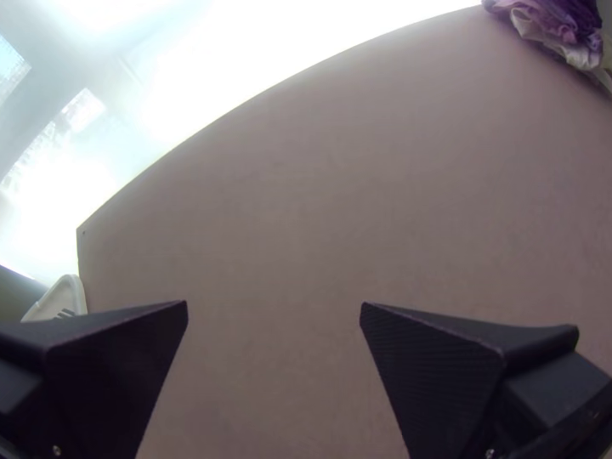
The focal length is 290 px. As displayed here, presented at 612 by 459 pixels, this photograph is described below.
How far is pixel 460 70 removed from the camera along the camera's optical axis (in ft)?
1.206

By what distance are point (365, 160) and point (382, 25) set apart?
418mm

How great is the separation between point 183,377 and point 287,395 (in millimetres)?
119

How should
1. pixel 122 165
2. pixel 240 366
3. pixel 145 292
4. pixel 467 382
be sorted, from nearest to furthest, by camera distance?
pixel 467 382 < pixel 240 366 < pixel 145 292 < pixel 122 165

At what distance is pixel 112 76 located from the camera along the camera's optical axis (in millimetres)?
386

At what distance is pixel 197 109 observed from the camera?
53.2cm

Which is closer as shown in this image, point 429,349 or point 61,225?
point 429,349

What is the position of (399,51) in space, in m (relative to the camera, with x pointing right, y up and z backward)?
(0.164, 0.297, -0.411)

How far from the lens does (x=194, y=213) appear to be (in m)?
0.357

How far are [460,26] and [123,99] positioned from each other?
26.43 inches

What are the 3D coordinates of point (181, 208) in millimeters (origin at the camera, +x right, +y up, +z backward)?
(-165, 29, -366)

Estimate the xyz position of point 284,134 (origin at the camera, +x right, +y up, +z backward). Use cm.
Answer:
(-2.7, 12.7, -37.9)

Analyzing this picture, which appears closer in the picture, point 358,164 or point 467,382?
point 467,382

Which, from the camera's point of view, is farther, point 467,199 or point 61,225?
point 61,225

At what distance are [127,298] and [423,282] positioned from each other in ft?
1.166

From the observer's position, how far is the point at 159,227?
1.189 feet

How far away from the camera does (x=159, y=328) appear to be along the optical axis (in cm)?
7.9

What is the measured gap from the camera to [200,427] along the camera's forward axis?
241 mm

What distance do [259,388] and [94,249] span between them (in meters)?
0.342

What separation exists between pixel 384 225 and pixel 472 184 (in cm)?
11.7

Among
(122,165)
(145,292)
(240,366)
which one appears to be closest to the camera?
(240,366)

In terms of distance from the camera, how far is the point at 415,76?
14.88 inches

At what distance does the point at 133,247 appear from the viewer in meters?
0.360
